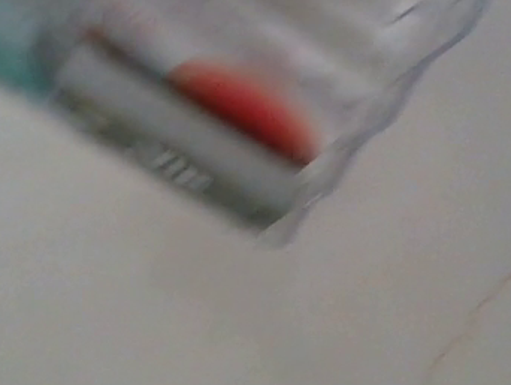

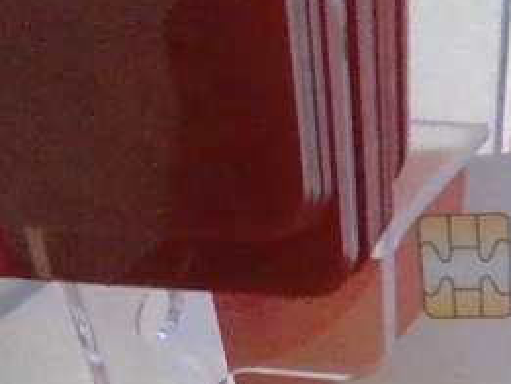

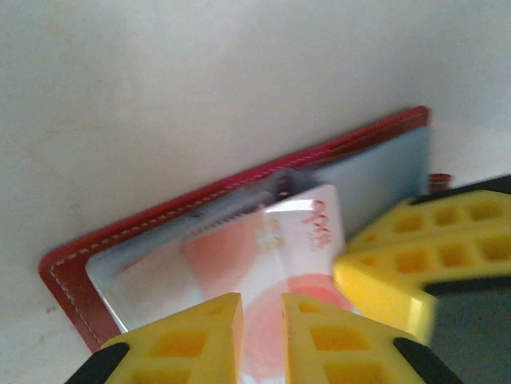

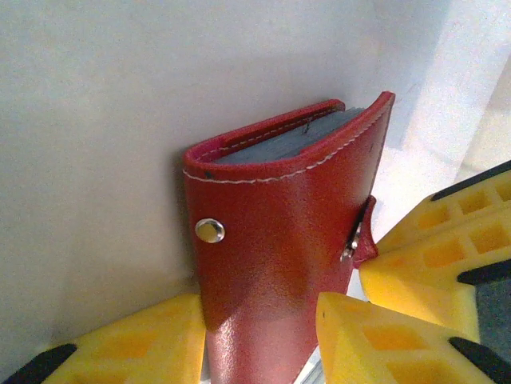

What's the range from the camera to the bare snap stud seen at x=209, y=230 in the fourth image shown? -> 68 mm.
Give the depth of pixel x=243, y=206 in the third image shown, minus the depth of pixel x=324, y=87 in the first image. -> -141 mm.
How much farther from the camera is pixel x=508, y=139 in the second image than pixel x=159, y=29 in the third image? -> 392 mm.
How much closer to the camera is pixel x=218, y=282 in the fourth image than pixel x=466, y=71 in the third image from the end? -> 315 mm.
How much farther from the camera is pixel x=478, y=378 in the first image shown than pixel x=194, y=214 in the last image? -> 187 mm.
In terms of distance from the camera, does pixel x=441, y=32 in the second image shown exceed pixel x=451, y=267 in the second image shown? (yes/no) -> Yes.
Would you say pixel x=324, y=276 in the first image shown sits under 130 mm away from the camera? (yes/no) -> No.
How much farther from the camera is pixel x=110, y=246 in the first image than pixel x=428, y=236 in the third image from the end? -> 166 mm.
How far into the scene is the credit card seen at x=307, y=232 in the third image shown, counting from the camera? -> 113 mm.
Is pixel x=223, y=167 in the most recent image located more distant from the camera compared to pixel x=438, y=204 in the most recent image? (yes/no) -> No.
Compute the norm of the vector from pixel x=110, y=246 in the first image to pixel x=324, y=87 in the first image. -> 109 mm.
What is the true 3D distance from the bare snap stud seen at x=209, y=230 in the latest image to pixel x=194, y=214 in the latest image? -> 5 mm.
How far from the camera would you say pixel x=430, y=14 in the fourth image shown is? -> 150 mm.
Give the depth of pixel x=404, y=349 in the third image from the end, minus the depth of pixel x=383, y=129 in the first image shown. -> -166 mm.
